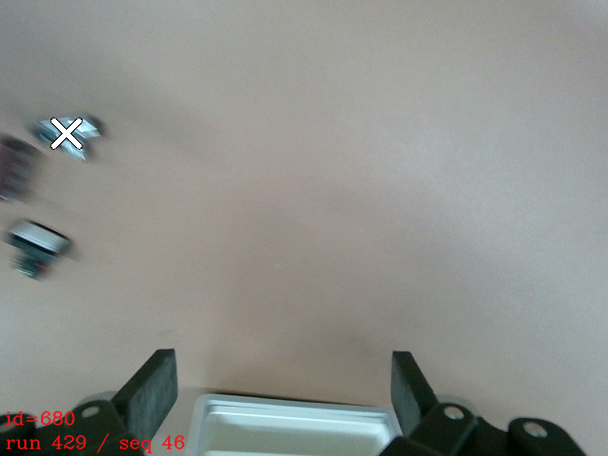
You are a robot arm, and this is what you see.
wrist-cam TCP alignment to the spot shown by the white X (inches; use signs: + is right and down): [-8.9, -5.6]
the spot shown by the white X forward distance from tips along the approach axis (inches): 8.2
